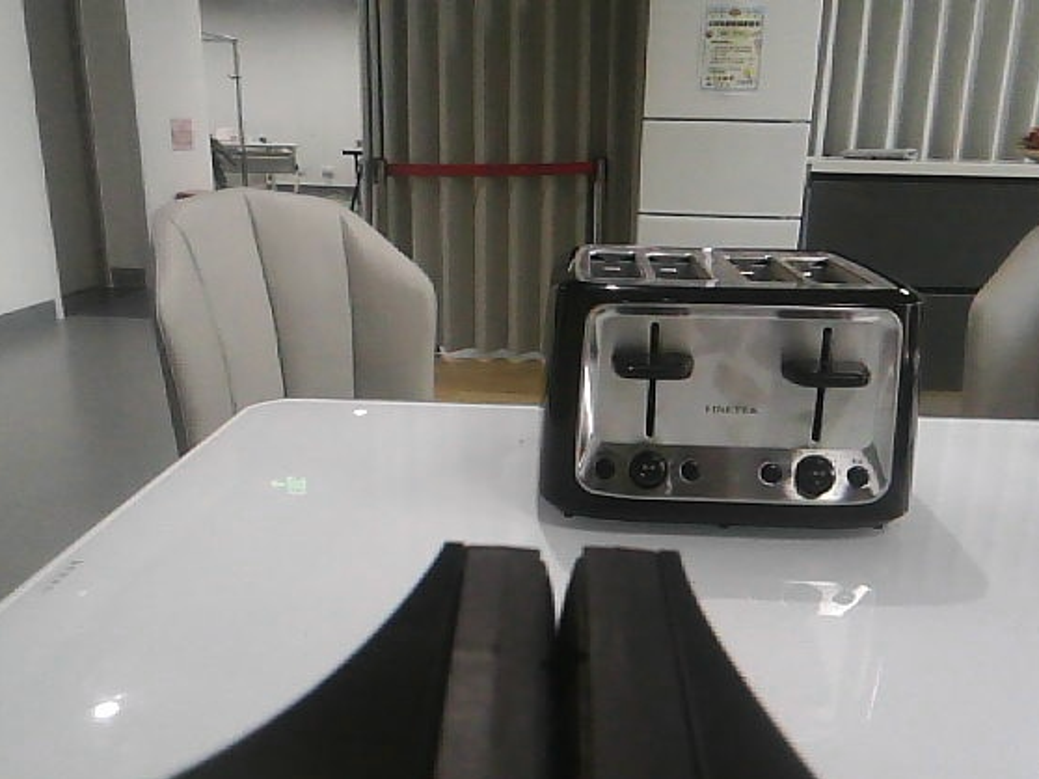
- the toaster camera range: 62.1 cm.
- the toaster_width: 25.3 cm.
